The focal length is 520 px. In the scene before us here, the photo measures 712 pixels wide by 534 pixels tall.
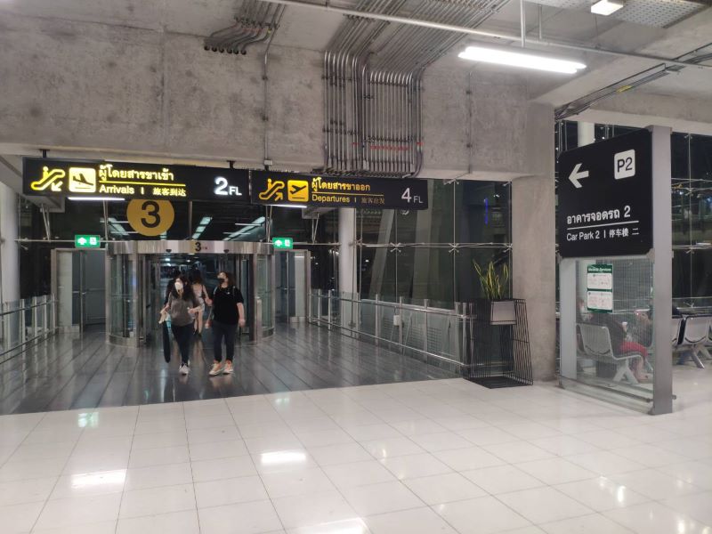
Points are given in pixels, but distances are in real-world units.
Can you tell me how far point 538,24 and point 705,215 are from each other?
12.4 m

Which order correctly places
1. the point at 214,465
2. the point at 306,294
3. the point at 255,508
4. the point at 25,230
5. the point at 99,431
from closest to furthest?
1. the point at 255,508
2. the point at 214,465
3. the point at 99,431
4. the point at 25,230
5. the point at 306,294

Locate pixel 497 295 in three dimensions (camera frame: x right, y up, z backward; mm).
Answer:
(2025, -413, -7488)

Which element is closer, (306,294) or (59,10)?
(59,10)

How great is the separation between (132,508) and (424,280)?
12.7 meters

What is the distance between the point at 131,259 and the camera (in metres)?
11.1

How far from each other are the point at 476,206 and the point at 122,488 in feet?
42.4

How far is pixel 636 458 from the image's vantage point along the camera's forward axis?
419cm

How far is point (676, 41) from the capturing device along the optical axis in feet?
18.2

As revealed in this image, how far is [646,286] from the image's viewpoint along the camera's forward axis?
5.82 metres

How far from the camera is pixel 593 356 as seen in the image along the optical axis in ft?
21.5

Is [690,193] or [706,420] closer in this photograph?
[706,420]

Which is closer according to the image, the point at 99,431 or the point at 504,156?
the point at 99,431

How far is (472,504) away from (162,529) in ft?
6.24

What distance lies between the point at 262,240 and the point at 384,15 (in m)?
11.4

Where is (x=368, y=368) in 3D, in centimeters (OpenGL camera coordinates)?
(18, -156, -804)

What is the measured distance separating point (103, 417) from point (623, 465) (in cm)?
486

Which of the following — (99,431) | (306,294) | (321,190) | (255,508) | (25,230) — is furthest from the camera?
(306,294)

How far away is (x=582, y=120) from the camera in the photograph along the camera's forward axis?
7738 mm

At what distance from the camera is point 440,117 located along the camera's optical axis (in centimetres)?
676

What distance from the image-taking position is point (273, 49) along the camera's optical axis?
6082mm

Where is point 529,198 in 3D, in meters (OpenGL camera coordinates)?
(2.41, 0.96, -7.30)

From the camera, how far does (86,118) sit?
5.48m
